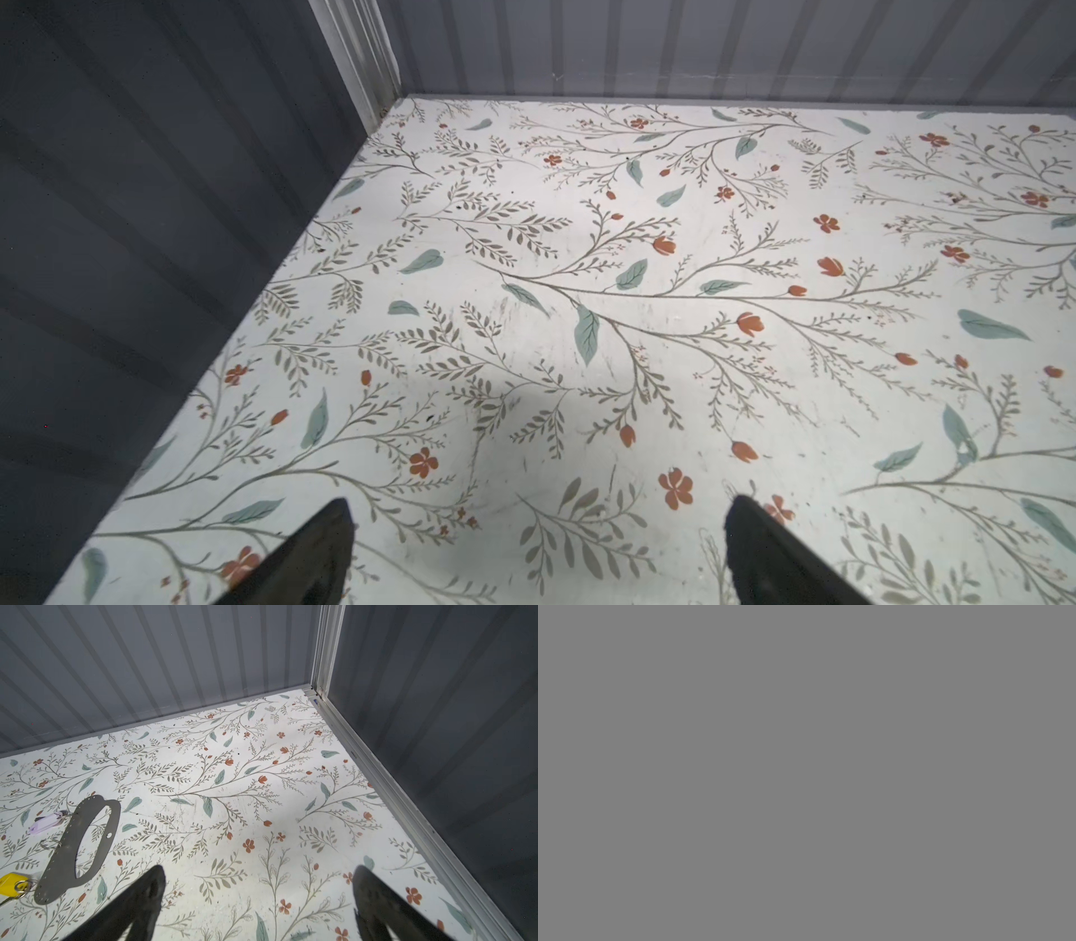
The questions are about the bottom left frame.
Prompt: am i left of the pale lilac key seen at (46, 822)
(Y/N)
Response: N

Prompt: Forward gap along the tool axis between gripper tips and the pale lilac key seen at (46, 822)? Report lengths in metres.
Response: 0.172 m

